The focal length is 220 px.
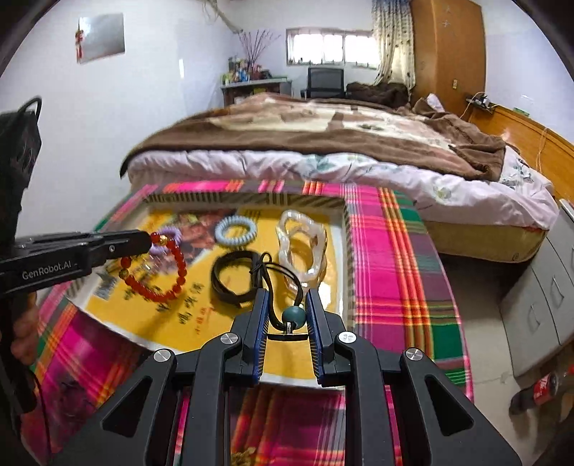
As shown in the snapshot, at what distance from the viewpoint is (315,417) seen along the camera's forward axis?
0.124m

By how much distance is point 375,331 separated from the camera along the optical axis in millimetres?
176

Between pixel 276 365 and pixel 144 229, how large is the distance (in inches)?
11.28

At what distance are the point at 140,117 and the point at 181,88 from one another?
57.0 cm

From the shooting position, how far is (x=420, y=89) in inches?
61.61

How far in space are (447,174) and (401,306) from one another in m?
0.632

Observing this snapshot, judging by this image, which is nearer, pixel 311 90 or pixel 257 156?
pixel 257 156

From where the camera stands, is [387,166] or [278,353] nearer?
[278,353]

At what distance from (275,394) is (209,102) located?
2.575 meters

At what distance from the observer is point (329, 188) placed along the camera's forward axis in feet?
1.195

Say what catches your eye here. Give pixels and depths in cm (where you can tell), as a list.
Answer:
- teal bead (293,315): 11.1 cm
- bracelet (158,272)

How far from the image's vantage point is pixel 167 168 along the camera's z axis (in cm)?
66.8

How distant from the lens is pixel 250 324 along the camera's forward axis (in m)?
0.085

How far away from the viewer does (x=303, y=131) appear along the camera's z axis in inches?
31.90

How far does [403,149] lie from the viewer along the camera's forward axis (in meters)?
0.709

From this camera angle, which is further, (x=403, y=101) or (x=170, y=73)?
(x=403, y=101)

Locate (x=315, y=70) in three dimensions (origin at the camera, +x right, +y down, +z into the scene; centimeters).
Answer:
(35.1, -201.9, 202.7)

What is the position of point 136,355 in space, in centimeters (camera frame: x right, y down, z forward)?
(-14.5, 11.2, 15.7)
